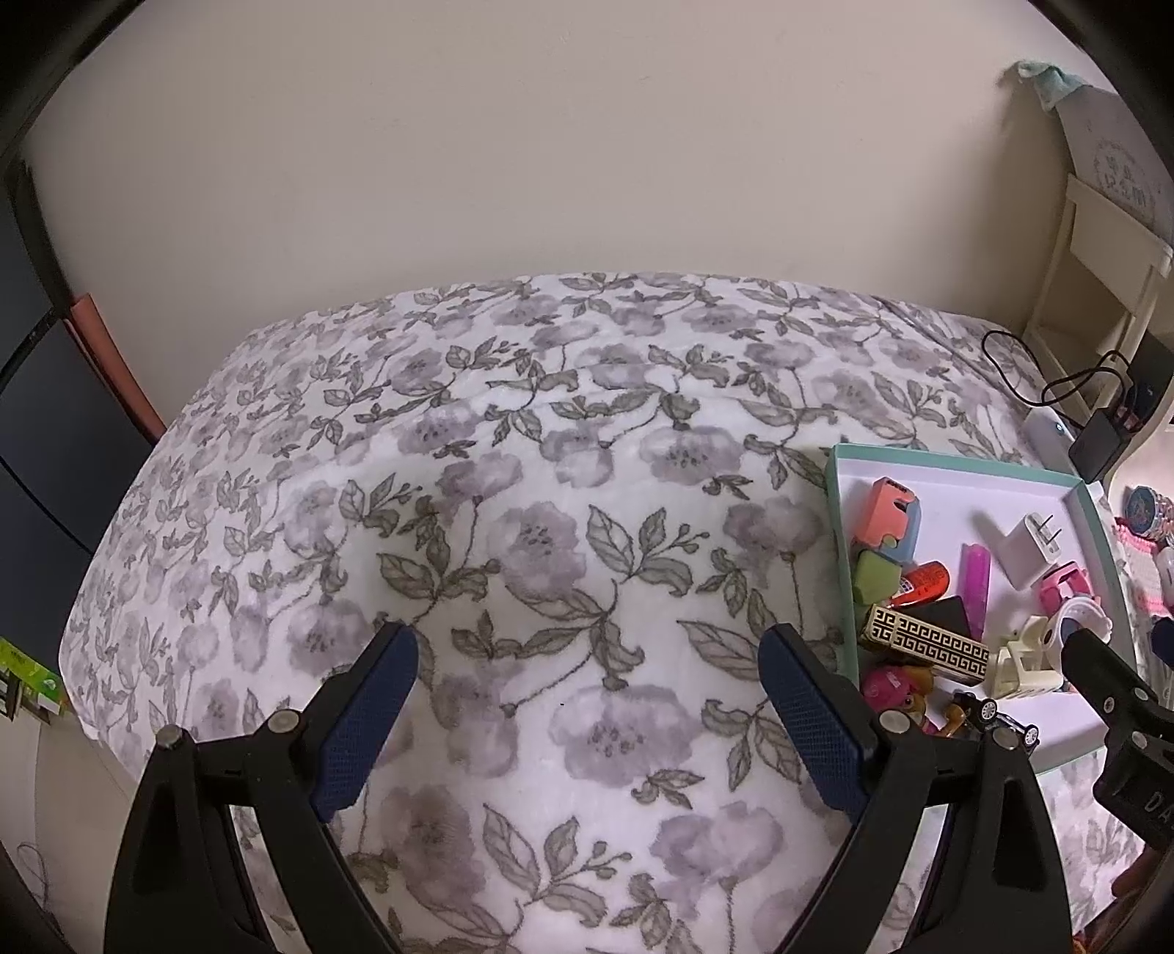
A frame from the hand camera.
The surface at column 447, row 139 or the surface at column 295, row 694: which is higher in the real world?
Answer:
surface at column 447, row 139
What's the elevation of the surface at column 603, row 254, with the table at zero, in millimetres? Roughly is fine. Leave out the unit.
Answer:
18
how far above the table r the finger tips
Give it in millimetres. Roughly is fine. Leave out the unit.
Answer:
122
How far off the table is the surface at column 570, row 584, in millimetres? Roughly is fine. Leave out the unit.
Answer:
0
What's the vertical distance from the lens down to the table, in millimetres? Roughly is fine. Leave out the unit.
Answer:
248
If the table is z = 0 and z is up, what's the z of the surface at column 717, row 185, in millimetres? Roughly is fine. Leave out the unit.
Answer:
109
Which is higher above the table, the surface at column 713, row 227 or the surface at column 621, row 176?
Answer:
surface at column 621, row 176
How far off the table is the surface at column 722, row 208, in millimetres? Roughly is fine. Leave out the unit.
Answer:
80
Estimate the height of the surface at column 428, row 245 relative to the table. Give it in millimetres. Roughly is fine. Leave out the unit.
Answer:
59
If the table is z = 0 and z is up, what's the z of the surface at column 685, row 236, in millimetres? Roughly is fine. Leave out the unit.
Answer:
42
